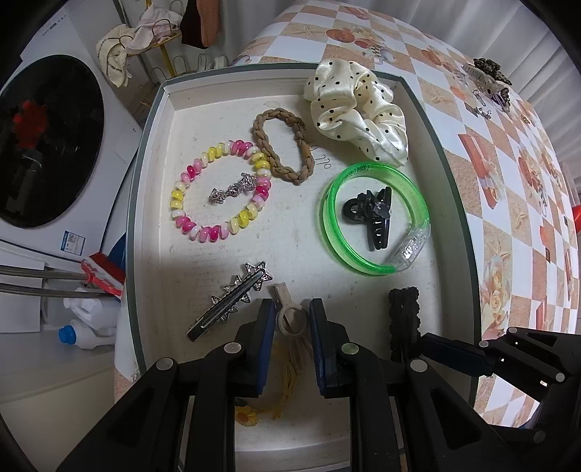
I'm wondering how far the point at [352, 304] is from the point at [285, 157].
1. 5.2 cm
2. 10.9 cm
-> 2
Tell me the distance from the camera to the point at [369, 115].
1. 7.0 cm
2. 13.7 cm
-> 2
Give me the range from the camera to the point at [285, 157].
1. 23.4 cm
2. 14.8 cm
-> 2
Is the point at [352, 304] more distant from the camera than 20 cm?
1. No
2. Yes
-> 1
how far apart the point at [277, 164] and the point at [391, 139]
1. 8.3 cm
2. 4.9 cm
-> 1
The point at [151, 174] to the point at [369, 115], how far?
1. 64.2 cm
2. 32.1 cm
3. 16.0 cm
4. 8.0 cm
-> 3
